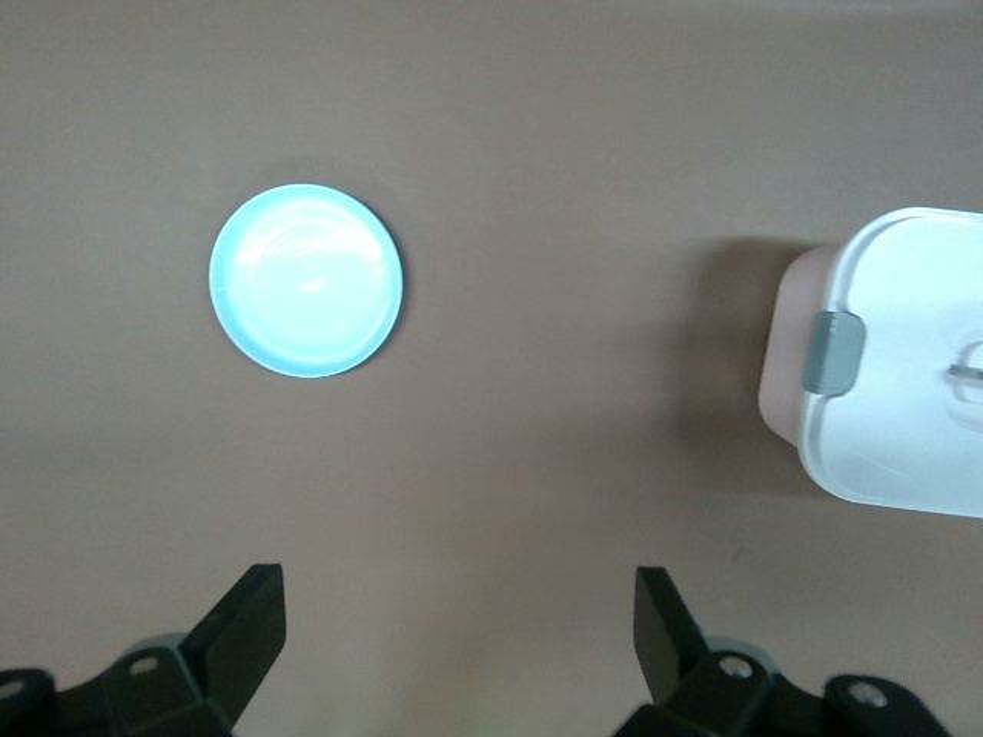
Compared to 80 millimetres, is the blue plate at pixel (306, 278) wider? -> yes
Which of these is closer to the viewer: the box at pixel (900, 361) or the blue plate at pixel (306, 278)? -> the box
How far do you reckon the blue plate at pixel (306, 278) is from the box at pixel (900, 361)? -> 52 centimetres
